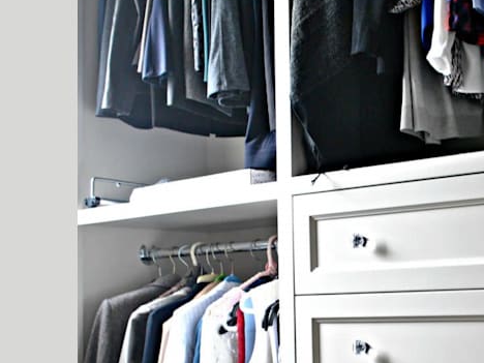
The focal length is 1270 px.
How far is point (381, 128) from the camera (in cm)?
302.7
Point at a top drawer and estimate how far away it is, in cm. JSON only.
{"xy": [458, 233], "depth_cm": 269.7}
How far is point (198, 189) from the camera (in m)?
3.253
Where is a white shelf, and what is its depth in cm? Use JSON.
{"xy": [455, 164], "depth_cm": 269.7}
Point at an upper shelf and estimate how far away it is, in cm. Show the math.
Position in the image: (189, 206)
Endpoints: (78, 214), (276, 198)
Size in pixels = sqrt((276 - 78)^2 + (214 - 198)^2) = 199 px
True size: about 51.6 cm
Depth = focal length * true size / size in pixels = 1270 * 51.6 / 199 = 329.3 cm
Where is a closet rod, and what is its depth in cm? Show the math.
Position in the image: (204, 249)
Endpoints: (140, 254), (276, 244)
Size in pixels = sqrt((276 - 140)^2 + (254 - 244)^2) = 136 px
True size: about 37.4 cm
Depth = focal length * true size / size in pixels = 1270 * 37.4 / 136 = 349.2 cm
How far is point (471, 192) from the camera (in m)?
2.674
